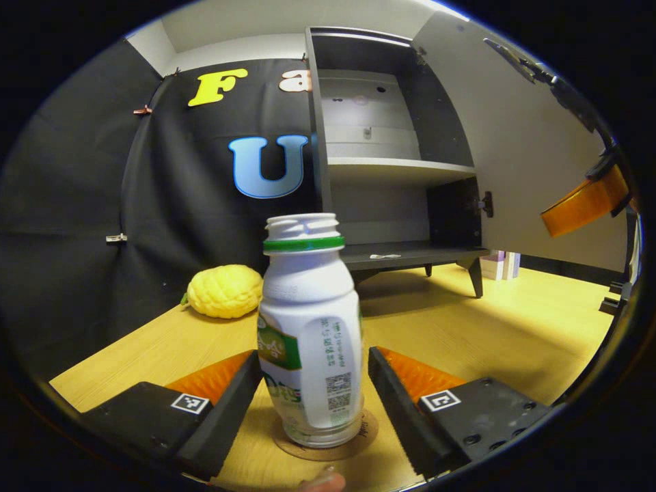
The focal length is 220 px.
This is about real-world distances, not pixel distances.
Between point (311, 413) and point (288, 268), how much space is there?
9.8 cm

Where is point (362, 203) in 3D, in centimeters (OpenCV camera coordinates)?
(10.3, -14.3, 63.0)

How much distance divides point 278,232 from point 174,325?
1.502 feet

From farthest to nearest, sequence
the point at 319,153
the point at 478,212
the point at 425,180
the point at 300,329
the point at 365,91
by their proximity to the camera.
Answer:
the point at 365,91
the point at 425,180
the point at 478,212
the point at 319,153
the point at 300,329

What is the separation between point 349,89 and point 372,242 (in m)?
0.653

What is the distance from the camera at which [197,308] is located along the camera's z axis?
41.2 cm

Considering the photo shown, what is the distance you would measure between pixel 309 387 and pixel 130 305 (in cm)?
104.5

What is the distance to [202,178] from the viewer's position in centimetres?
72.7

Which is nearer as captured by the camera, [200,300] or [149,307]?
[200,300]

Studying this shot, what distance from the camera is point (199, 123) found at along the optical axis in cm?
70.4

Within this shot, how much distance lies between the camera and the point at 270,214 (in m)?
0.789

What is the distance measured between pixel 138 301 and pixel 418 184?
1.182m

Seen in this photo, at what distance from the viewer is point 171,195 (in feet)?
2.304

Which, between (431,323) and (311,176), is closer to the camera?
(431,323)

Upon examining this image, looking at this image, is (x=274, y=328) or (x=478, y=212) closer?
(x=274, y=328)

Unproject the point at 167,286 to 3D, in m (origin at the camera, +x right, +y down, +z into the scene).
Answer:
(-0.664, 0.193, 0.714)

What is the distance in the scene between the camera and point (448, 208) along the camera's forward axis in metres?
0.533

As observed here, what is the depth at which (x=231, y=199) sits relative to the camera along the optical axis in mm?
759

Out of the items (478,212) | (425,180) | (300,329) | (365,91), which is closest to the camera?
(300,329)

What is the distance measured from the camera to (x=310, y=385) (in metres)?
0.090

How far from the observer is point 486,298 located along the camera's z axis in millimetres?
431

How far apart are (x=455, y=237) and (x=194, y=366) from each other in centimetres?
65.3

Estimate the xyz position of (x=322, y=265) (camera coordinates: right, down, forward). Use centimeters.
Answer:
(-0.2, 1.0, 9.9)
